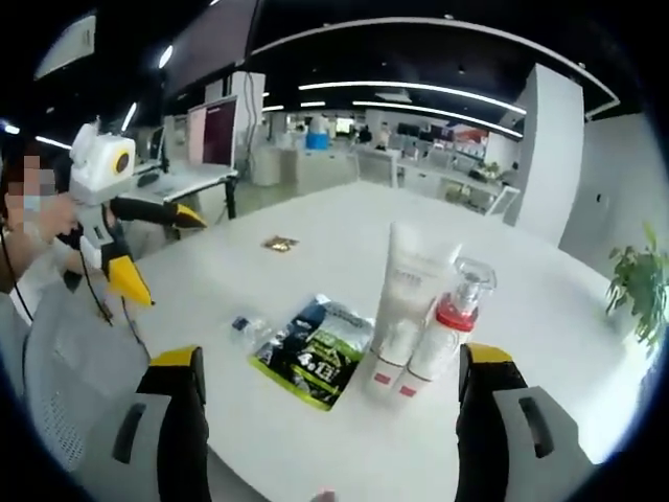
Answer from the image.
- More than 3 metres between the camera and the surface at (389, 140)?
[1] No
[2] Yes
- 2
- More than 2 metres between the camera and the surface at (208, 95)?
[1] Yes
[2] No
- 1
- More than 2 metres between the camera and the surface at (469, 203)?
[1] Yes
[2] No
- 1
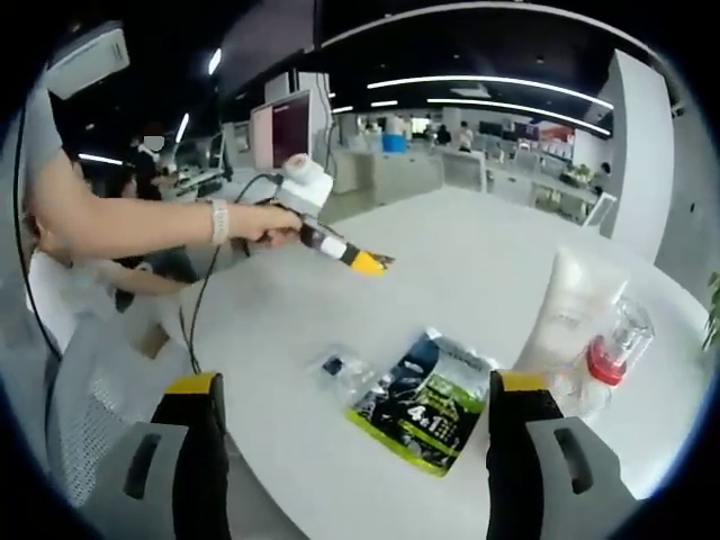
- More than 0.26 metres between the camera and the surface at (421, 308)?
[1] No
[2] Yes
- 2
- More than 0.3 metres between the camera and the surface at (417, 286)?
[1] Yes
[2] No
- 1
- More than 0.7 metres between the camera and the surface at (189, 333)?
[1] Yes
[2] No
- 2
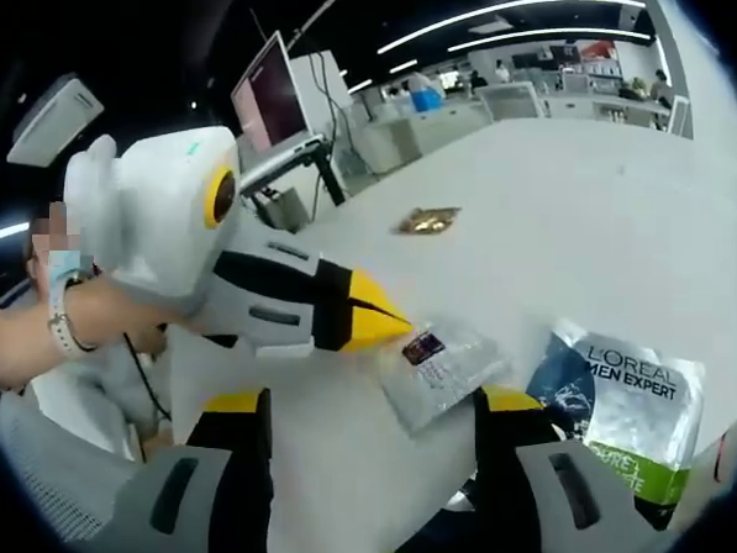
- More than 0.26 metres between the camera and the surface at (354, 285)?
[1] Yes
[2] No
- 2
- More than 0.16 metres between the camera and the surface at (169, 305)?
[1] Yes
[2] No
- 2
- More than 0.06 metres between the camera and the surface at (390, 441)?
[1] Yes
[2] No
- 1
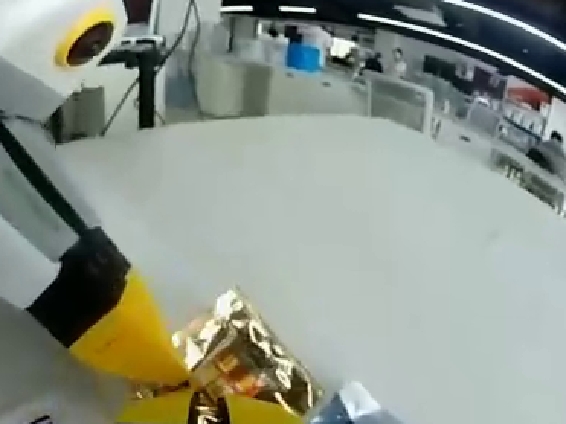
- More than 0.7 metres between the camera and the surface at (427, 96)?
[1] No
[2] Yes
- 2
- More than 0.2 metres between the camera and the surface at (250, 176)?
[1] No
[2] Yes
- 2
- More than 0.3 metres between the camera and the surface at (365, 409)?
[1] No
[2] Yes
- 1
